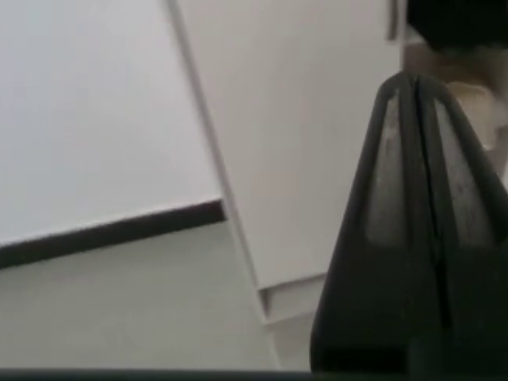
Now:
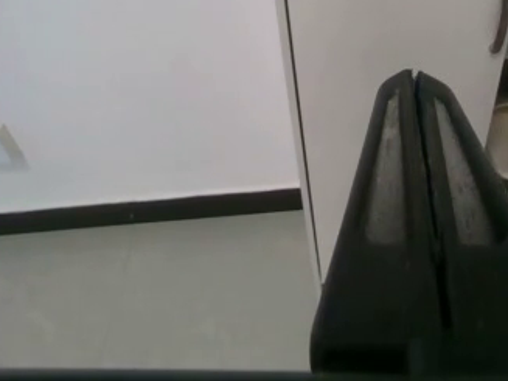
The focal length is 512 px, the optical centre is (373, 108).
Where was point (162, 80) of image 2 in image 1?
[66, 103]
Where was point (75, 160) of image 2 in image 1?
out of view
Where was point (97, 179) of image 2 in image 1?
[7, 216]
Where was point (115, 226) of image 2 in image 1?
[35, 263]
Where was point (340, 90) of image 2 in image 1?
[246, 92]
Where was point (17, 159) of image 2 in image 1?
out of view
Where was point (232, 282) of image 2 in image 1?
[168, 302]
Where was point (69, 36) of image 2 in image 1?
out of view
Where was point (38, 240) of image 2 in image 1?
out of view
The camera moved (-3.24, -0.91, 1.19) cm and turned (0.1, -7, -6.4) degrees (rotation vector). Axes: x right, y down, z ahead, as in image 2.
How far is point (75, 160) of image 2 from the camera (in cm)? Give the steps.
In image 1: out of view, so can't triangulate
Depth ≈ 97.5 cm
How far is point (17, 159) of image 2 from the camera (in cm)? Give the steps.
In image 1: out of view, so can't triangulate
Depth ≈ 95.4 cm
